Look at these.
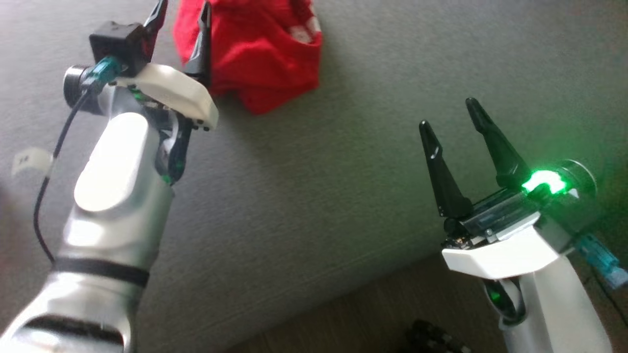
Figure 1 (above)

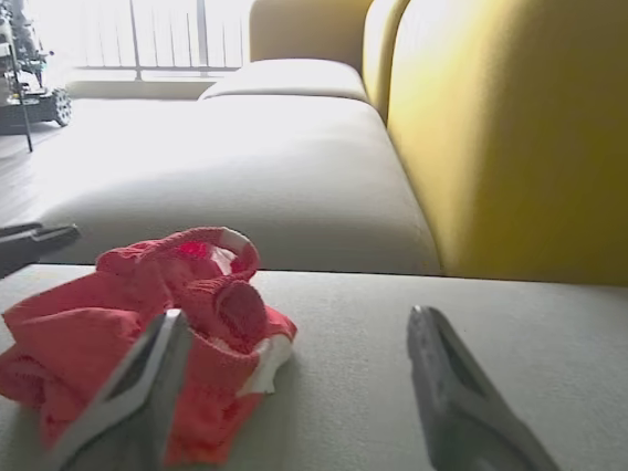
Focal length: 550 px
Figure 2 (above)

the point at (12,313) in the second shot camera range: 28.9 centimeters.
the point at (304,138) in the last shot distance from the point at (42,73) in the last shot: 220.3 centimeters.
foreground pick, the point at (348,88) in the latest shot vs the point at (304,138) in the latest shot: The point at (304,138) in the latest shot.
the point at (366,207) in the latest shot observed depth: 71.7 centimeters.
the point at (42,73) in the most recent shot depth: 265.9 centimeters.
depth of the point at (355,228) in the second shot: 68.2 centimeters.
